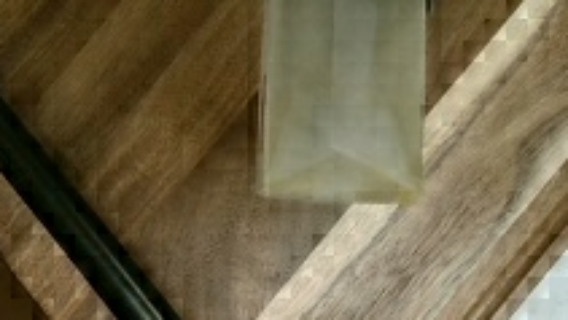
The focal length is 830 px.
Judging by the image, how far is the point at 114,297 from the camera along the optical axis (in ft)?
1.158

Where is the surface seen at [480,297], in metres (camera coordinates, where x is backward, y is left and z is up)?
(-0.426, -0.096, -0.067)

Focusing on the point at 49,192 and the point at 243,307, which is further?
the point at 243,307

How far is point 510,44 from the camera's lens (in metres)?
0.430

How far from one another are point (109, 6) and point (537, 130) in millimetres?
227

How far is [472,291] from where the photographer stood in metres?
0.426

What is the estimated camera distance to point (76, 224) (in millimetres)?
356

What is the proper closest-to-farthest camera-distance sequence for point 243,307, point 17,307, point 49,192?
1. point 49,192
2. point 17,307
3. point 243,307

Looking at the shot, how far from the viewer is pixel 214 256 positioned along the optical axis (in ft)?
1.394

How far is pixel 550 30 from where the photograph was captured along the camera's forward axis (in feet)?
1.414

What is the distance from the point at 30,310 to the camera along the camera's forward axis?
399 mm

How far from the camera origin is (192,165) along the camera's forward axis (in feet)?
1.401

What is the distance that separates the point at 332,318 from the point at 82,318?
0.417 feet

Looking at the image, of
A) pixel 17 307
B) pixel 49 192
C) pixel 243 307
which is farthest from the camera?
pixel 243 307

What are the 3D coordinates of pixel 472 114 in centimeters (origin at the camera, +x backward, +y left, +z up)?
(-42.9, -9.3, 2.3)

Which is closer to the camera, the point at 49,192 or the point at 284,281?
the point at 49,192

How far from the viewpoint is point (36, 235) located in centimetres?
42.0

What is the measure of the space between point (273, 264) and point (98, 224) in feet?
0.336

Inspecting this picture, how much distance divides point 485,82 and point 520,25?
0.033 metres

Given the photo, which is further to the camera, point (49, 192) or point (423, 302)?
point (423, 302)

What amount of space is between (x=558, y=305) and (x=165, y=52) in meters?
0.235

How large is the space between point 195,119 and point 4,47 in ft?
0.364

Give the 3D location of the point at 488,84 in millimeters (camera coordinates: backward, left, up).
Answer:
(-430, -101, 38)
